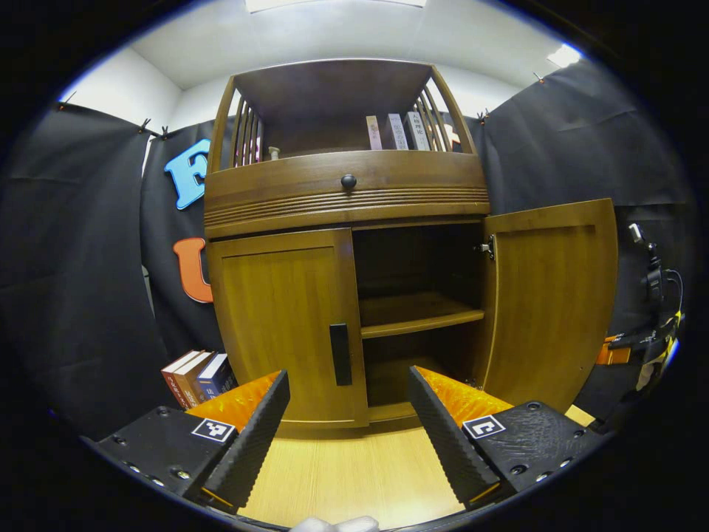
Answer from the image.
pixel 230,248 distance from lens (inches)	15
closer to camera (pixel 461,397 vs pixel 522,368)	pixel 461,397
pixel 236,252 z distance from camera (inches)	15
